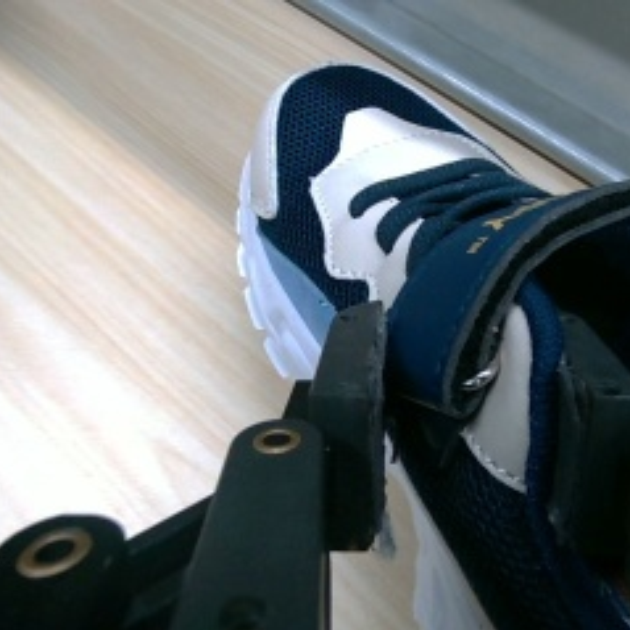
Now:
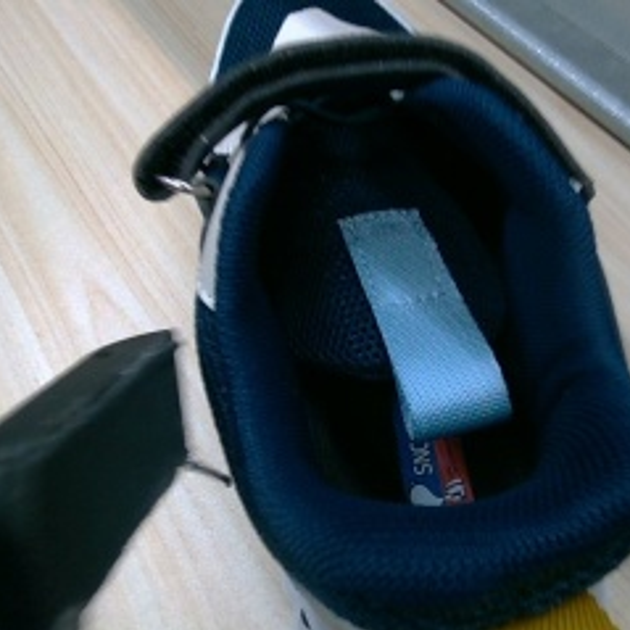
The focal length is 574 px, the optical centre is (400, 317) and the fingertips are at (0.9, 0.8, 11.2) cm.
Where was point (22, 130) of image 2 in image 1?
[25, 284]
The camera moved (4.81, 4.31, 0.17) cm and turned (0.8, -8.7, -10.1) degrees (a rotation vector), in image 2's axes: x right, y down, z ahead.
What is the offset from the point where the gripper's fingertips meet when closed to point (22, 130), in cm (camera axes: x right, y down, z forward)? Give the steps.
In image 1: (25, 284)
Lens distortion: small
Without the rotation = (25, 284) rotated by (-0.8, 8.7, 10.1) degrees = (149, 242)
Parallax in x = 149 - 22 = 127 px
Pixels from centre = 149 - 400 = -251 px
Depth = (focal length * move right - pixels from centre * move ahead) / parallax = (574 * 4.81 - (-251) * 0.17) / 127 = (2760.94 - (-42.67)) / 127 = 2803.61 / 127 = 22.1 cm
Right of the camera ≈ -14.8 cm
Down from the camera ≈ -7.3 cm
From the fingertips = (right, down, depth) - fingertips = (-14.8, -7.3, 22.1) - (0.9, 0.8, 11.2) = (-15.7, -8.1, 10.9) cm
Is that point where the fingertips would close? no
